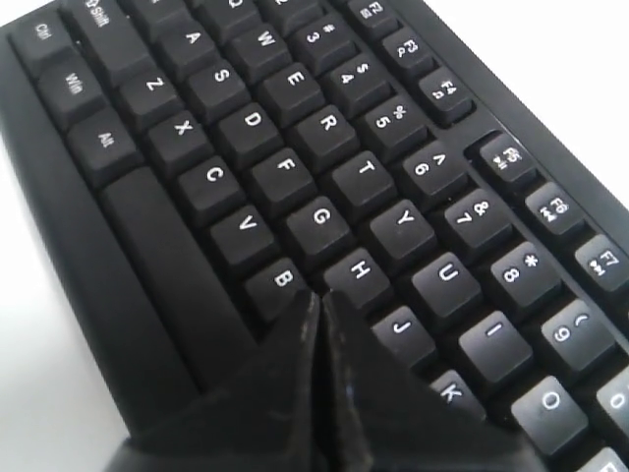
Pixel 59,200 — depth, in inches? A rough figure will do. I'd estimate 6 inches.
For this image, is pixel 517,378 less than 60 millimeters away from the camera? no
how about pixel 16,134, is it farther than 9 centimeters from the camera yes
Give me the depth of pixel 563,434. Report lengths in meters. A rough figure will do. 0.11 meters or so.
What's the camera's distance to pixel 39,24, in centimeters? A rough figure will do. 16 centimeters.
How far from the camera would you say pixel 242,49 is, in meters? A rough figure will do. 0.16 meters or so.
